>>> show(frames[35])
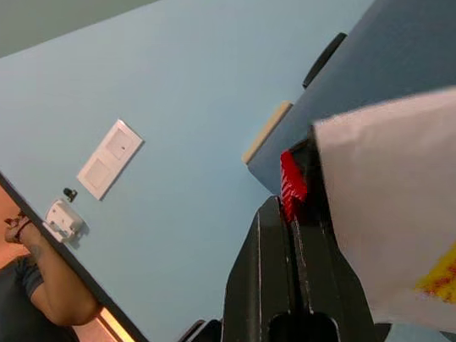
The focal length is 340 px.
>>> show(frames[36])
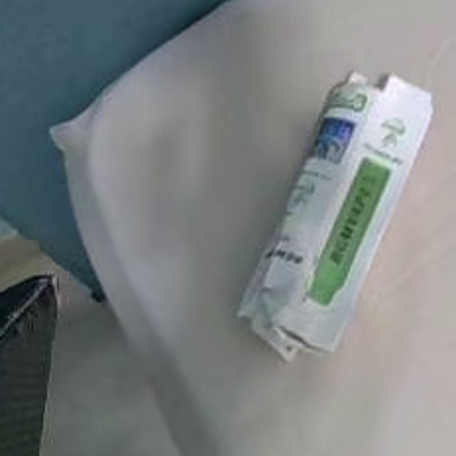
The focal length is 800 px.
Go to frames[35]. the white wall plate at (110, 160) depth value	30.6 inches
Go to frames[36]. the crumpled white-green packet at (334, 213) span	5.5 inches
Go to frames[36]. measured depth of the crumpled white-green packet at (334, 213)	13.8 inches
